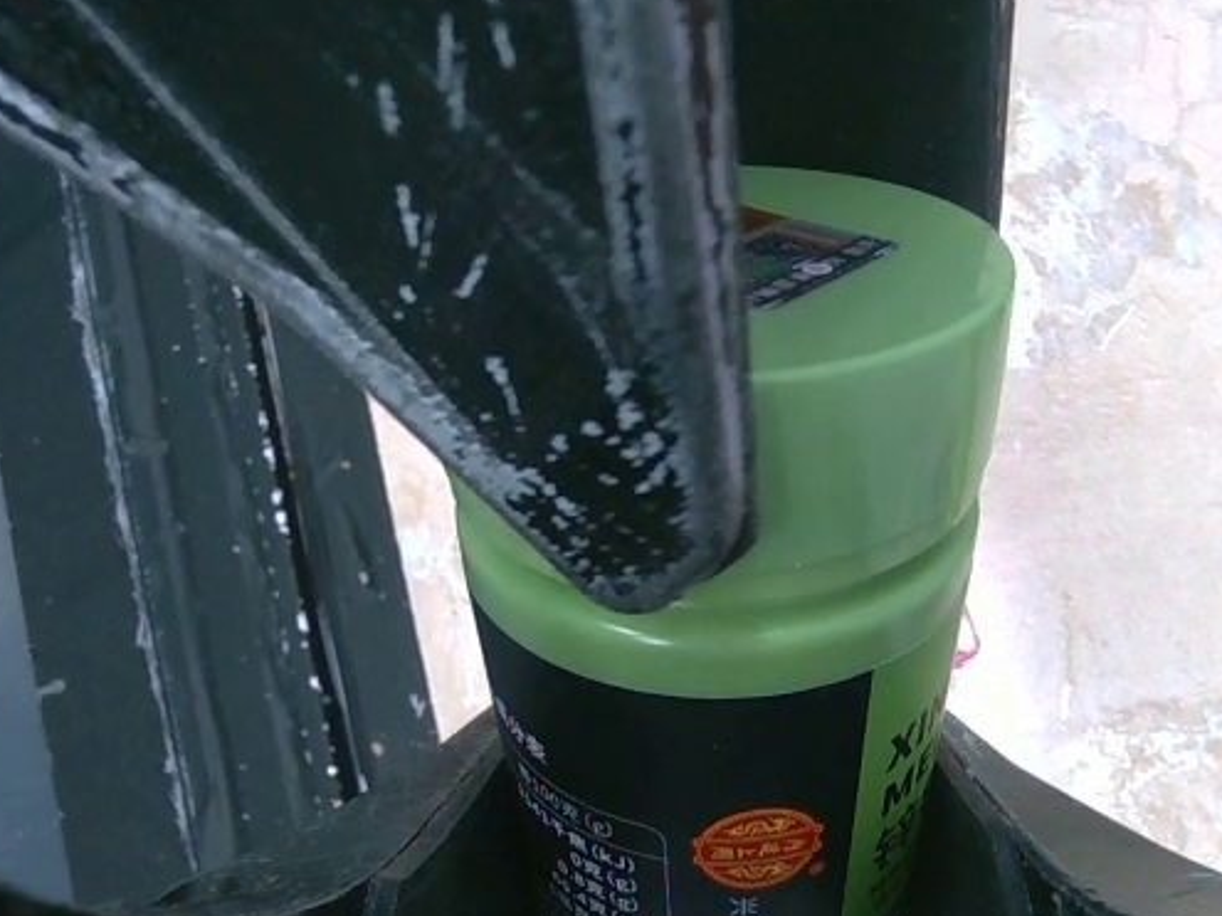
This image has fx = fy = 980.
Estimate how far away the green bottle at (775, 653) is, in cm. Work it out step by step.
Real span ≈ 4.6 cm
Edges: (475, 599), (947, 685)
Span in the image = sqrt((947 - 475)^2 + (685 - 599)^2) = 480 px
Distance from the camera = focal length * real span / span in the image = 980 * 4.6 / 480 = 9.4 cm
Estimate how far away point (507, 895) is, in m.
0.11
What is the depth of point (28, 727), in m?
0.37
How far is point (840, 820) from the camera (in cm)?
9.7
